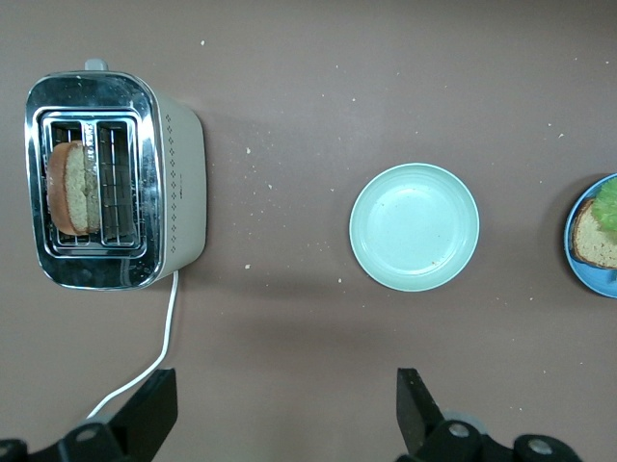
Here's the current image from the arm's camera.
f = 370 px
Estimate how far pixel (156, 433) lies from pixel (214, 394) in the physical scene. Answer in metres.

0.552

Compute the norm of the vector from pixel (96, 65) to pixel (229, 138). Answer in metres.

0.194

Which is the closer of the two, pixel (214, 394) or pixel (96, 65)?

pixel (96, 65)

Report the depth value at pixel (158, 196). Answer in metres.

0.418

For this image, determine the depth of pixel (156, 433). Answer in metres.

0.132

How far into the scene is pixel (21, 177), counting from the camera? Answer in metres.

0.601

